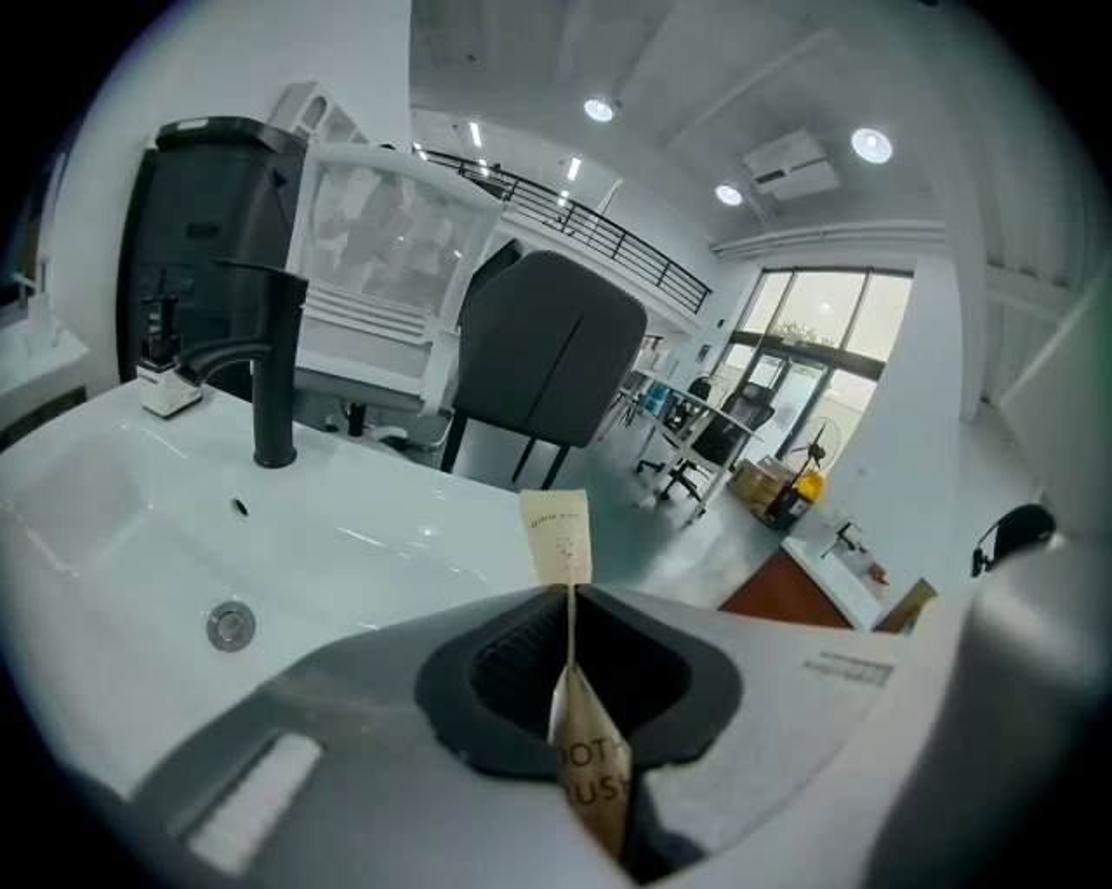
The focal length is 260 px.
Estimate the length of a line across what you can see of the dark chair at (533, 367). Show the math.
True size ≈ 36.9 cm
Edge pixels: (457, 354), (621, 382)
Apparent size = √((621 − 457)² + (382 − 354)²) = 166 px
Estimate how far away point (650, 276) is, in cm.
424.3
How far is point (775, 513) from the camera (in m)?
2.483
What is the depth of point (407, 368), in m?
0.535
